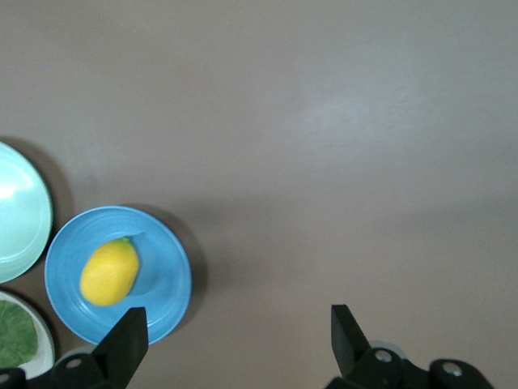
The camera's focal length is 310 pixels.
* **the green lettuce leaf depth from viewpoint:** 428 millimeters.
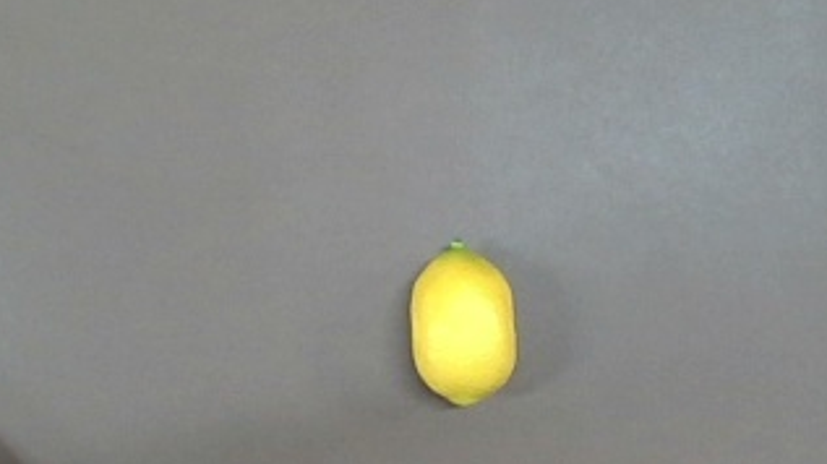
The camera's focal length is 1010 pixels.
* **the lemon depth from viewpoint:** 550 millimeters.
